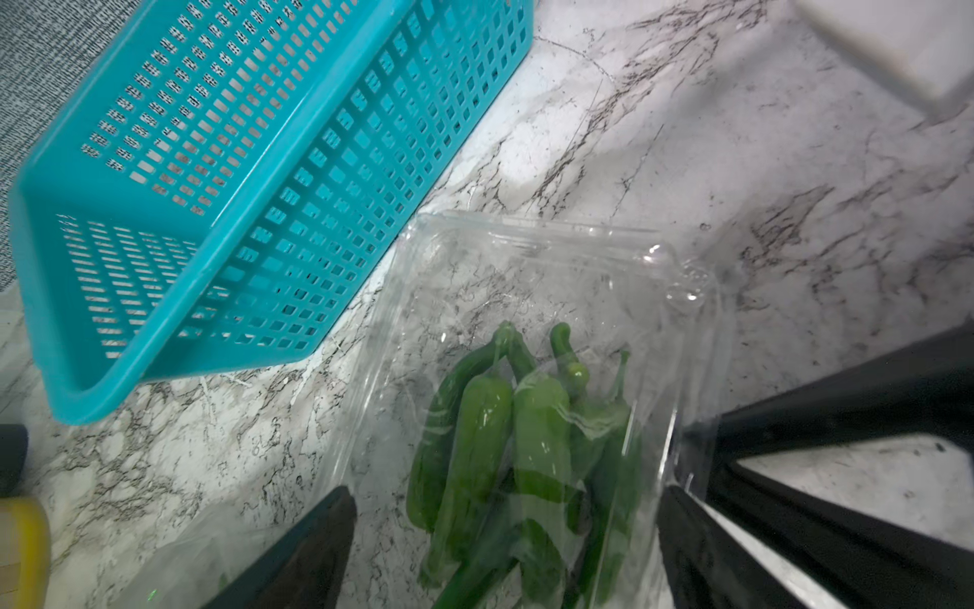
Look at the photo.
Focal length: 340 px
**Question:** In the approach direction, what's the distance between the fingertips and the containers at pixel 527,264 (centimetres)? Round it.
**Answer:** The containers at pixel 527,264 is 12 centimetres ahead.

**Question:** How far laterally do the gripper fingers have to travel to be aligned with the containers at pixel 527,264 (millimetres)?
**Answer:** 18 millimetres right to line up with the containers at pixel 527,264.

